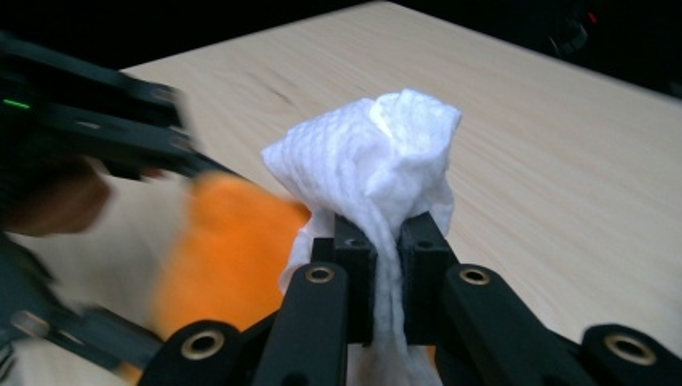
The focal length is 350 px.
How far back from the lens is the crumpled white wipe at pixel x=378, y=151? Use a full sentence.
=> In camera coordinates, the crumpled white wipe at pixel x=378, y=151 has a depth of 86 millimetres.
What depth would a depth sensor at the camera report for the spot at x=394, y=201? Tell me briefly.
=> The spot at x=394, y=201 sits 86 millimetres from the camera.
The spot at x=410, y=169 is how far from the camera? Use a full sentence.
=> The image puts the spot at x=410, y=169 at a depth of 86 millimetres.
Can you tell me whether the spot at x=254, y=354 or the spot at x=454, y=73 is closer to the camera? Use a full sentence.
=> Out of the spot at x=254, y=354 and the spot at x=454, y=73, closest to the camera is the spot at x=254, y=354.
